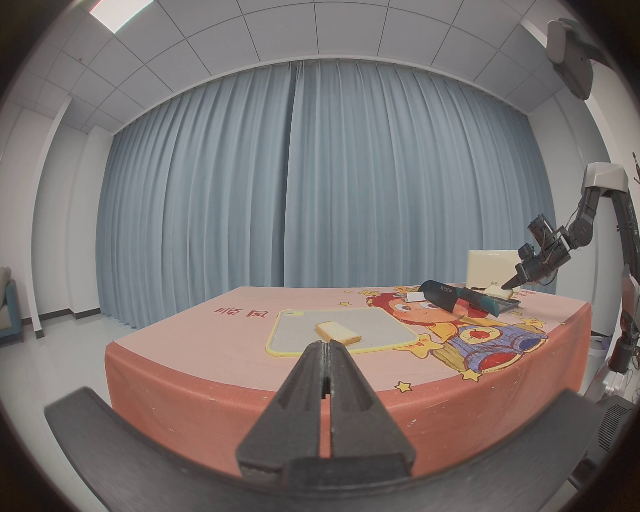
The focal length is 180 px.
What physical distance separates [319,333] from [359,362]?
0.318ft

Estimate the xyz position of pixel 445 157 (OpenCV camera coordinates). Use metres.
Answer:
(1.048, -0.831, 1.155)

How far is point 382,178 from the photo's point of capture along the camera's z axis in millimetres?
1188

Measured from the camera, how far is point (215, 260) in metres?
1.284

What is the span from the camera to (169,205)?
50.48 inches

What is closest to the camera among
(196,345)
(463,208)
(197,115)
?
(196,345)

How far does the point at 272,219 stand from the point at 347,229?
525 mm

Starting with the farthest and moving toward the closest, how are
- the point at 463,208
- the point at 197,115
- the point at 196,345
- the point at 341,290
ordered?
the point at 197,115, the point at 463,208, the point at 341,290, the point at 196,345

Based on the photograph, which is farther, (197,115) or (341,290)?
(197,115)

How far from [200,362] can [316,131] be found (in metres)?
1.500

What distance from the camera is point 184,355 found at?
20.3 centimetres

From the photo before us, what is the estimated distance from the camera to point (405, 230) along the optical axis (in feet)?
3.869

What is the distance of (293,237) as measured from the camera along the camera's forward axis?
3.969 feet

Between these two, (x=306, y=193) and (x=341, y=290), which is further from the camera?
(x=306, y=193)

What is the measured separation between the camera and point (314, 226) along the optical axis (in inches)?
47.45

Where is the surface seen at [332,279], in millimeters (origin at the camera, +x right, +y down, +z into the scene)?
(89, 169, 1255)

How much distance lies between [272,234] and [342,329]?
101.0 cm

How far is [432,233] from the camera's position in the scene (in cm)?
117.8

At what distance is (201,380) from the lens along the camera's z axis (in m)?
0.159

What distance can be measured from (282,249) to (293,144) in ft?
2.632

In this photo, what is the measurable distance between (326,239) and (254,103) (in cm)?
145.2

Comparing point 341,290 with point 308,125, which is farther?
point 308,125

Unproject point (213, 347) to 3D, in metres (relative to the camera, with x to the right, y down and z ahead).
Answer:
(-0.176, 0.150, 0.241)
